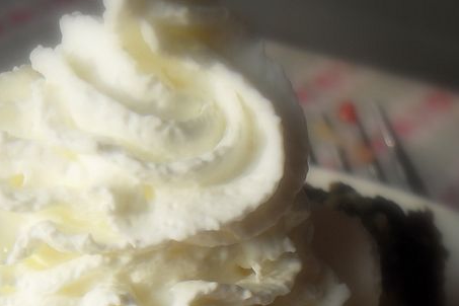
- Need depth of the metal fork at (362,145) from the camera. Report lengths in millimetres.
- 280 mm.
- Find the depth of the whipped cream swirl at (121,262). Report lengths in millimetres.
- 186 mm.
